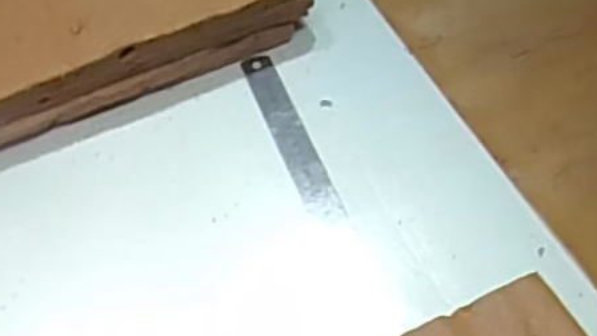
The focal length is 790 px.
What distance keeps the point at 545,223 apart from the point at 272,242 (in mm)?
203

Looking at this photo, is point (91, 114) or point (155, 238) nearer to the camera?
point (155, 238)

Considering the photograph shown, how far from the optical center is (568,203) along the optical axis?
591mm

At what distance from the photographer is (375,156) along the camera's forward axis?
626mm

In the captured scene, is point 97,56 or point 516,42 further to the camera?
point 516,42

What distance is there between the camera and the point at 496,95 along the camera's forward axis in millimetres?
652

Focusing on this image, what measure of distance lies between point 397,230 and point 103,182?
23.1 centimetres

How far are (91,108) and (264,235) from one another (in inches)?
7.36

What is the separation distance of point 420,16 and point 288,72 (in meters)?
0.138

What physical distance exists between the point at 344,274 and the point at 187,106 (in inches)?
7.93

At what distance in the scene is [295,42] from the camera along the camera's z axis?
706mm

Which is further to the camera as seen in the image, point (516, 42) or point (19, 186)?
point (516, 42)

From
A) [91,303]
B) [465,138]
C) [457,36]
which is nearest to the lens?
[91,303]

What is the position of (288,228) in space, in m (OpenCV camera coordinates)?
(-0.007, 0.045, 0.595)

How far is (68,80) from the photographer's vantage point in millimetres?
623

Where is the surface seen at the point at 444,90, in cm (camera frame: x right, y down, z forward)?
(12.3, -6.6, 66.1)

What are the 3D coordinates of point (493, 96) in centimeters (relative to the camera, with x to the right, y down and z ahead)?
(16.3, -5.9, 65.1)

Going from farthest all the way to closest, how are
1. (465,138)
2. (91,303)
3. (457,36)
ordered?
(457,36), (465,138), (91,303)

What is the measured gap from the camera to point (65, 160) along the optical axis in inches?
25.11

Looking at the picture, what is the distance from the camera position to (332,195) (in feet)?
1.995

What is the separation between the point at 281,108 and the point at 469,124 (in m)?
0.155

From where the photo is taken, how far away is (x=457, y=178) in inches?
23.94

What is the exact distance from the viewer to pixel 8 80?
61.8 centimetres
